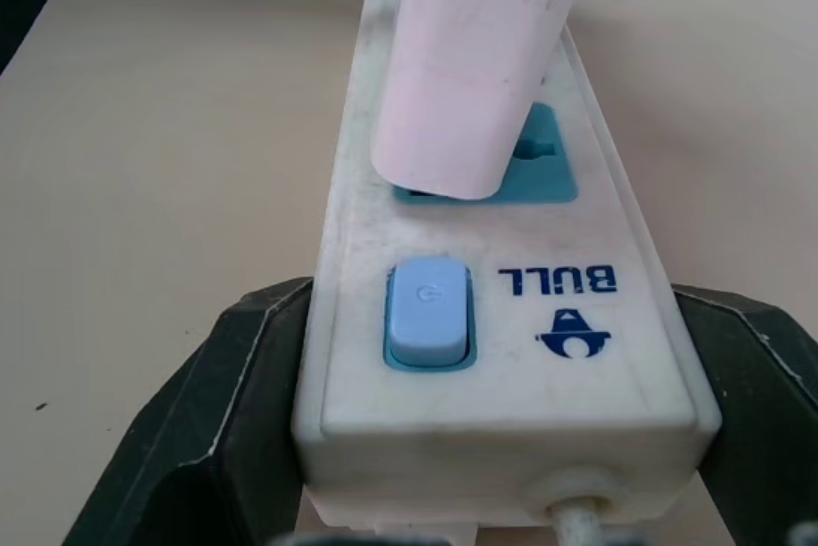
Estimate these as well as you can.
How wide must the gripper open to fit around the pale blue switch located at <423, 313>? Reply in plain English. Close to 1.2 centimetres.
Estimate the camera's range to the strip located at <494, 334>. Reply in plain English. The strip located at <494, 334> sits about 8.3 centimetres away.
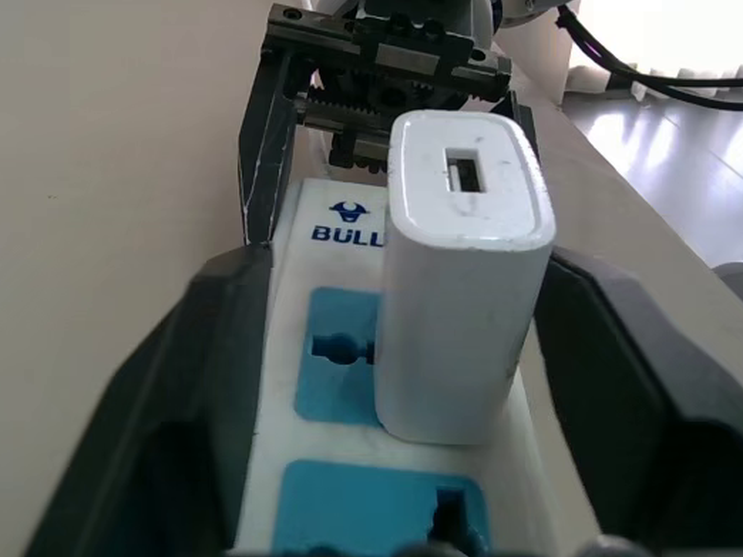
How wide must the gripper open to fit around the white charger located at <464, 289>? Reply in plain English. Close to 2.3 centimetres.
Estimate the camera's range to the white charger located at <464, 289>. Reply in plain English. The white charger located at <464, 289> sits about 7.9 centimetres away.
